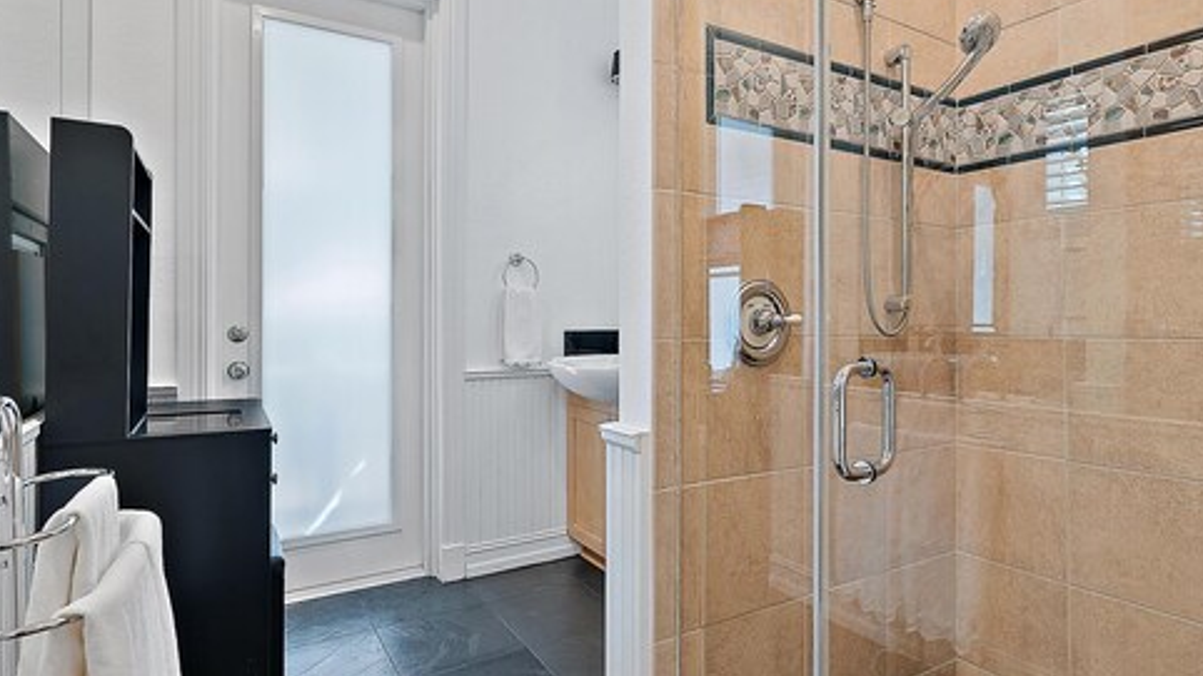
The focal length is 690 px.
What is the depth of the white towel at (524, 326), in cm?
291.0
